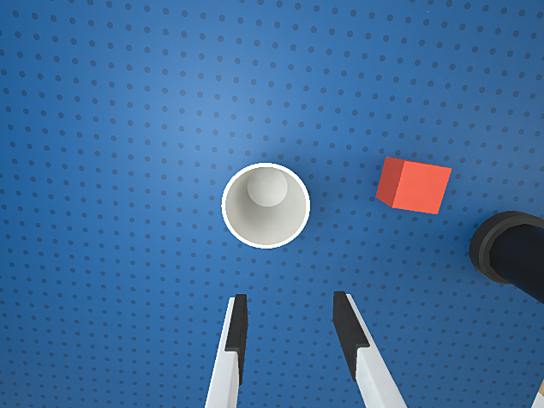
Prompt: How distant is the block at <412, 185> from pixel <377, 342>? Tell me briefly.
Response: approx 23.4 cm

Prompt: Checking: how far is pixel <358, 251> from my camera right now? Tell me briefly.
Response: Depth: 35.3 cm.

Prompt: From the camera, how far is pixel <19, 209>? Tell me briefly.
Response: 34.0 cm.

